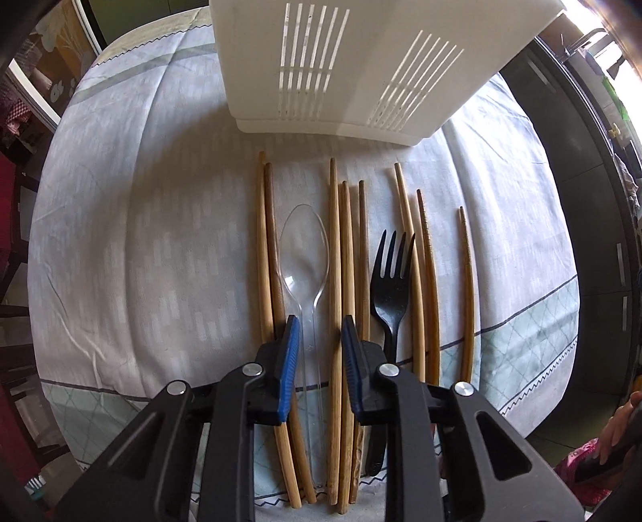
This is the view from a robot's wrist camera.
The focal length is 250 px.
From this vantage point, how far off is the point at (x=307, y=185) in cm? 14.5 centimetres.
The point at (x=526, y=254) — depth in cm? 17.3 centimetres.
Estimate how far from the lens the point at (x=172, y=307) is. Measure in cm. 12.2 centimetres.
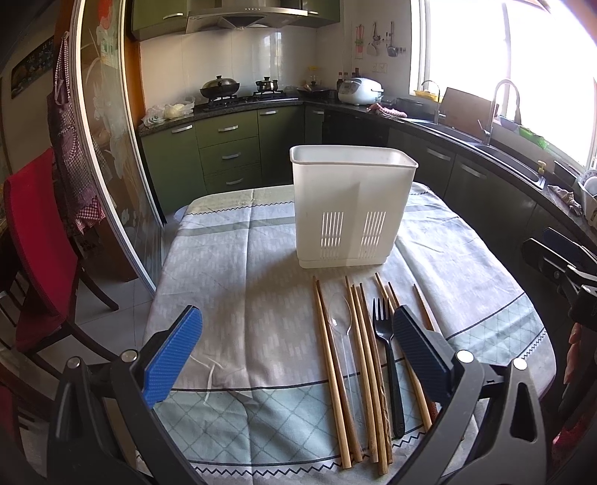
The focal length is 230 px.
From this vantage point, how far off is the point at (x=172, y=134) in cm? 129.7 centimetres.
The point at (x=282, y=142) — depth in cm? 174.4 centimetres.
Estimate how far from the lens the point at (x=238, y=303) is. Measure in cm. 28.3 centimetres.
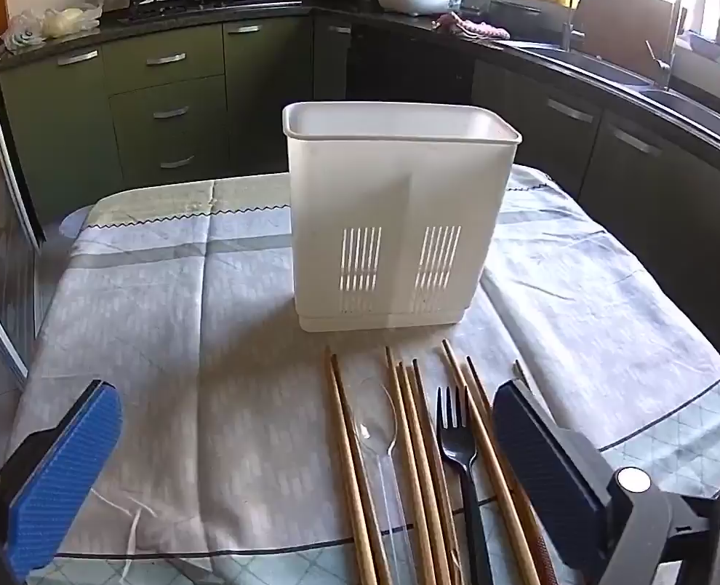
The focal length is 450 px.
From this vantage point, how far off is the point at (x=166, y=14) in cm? 138.6 centimetres.
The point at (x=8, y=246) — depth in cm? 104.5 centimetres.
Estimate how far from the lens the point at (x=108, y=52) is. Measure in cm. 124.6 centimetres.
